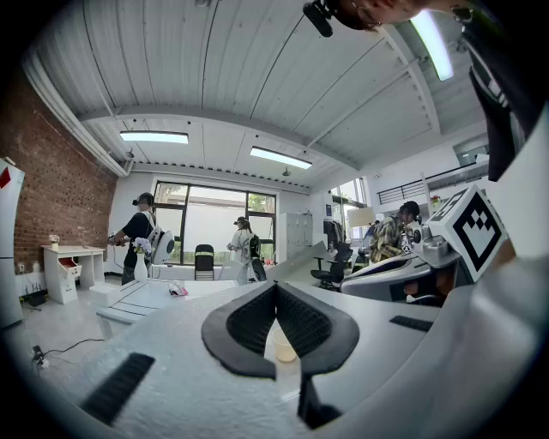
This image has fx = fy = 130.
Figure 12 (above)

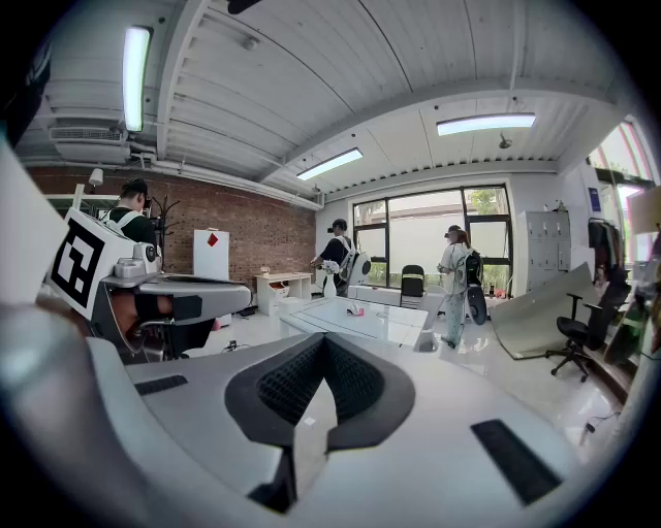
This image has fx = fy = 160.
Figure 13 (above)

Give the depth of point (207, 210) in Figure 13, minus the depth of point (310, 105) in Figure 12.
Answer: 93 cm.
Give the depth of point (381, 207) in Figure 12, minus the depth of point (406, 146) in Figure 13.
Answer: 444 cm.
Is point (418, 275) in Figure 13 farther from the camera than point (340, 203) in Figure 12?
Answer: Nope.
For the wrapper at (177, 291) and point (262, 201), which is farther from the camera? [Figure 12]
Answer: Point (262, 201).
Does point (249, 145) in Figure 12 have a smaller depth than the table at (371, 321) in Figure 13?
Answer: Nope.
